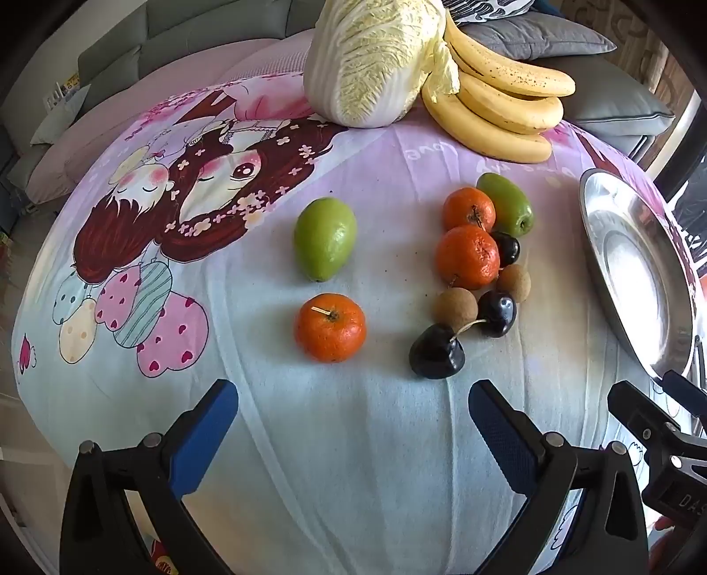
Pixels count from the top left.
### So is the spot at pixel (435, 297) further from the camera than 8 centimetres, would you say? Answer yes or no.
yes

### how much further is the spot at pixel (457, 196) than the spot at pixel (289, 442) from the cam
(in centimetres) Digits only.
3.2

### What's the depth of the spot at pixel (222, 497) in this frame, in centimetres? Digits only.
11.6

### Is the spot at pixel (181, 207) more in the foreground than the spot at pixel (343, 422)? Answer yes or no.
no

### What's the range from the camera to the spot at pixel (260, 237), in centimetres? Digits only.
18.2

